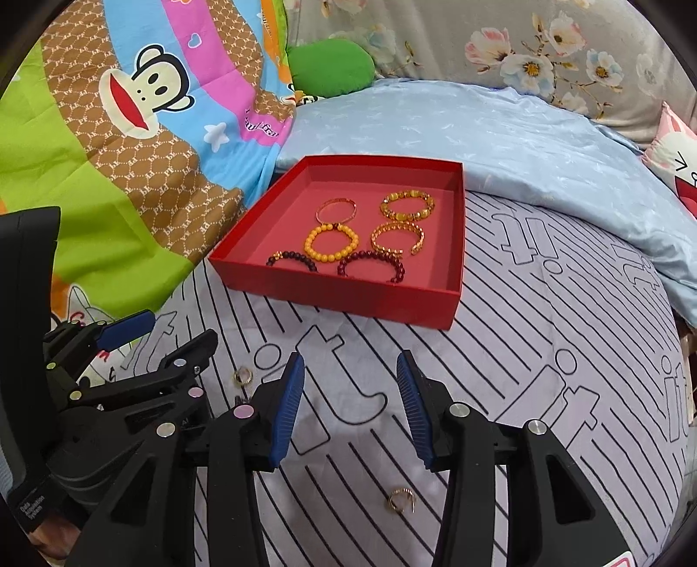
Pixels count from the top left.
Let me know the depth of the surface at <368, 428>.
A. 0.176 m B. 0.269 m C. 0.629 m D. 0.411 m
A
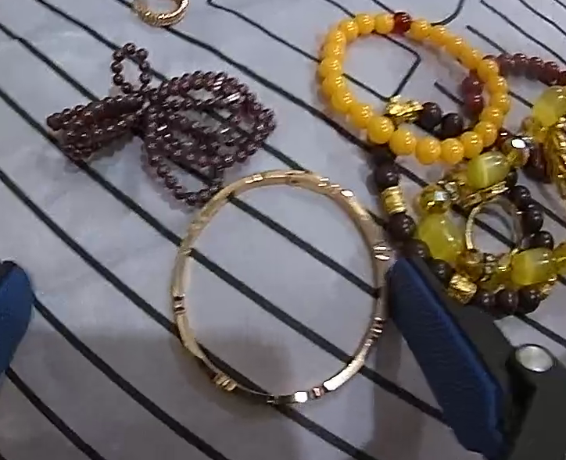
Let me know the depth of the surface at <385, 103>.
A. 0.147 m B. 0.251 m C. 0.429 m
A
